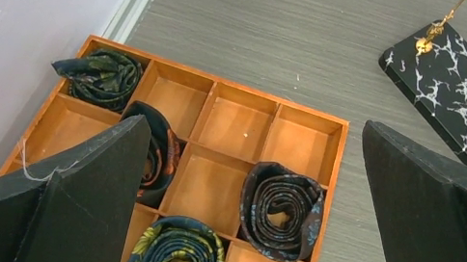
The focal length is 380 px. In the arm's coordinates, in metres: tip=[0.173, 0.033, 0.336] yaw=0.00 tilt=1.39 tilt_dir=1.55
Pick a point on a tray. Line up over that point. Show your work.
Tray: at (235, 125)
Spot straight below the gripper: (226, 233)
Gap right in the image ≈ 0.005 m
Gap up in the image ≈ 0.131 m
Image right, in the arm's axes = (cos(yaw), sin(yaw)) = (cos(0.00), sin(0.00)) = (1.000, 0.000)
Image up, in the arm's axes = (-sin(yaw), cos(yaw)) = (0.000, 1.000)
Move = gap right * image right + gap up * image up = 0.005 * (1.000, 0.000) + 0.131 * (0.000, 1.000) = (0.005, 0.131) m
Goal = tip + move = (0.173, 0.033) + (0.005, 0.131) = (0.178, 0.164) m
Length of the move = sqrt(0.005^2 + 0.131^2) = 0.131 m
Already lined up (within 0.02 m)? 0.131 >= 0.02, so no
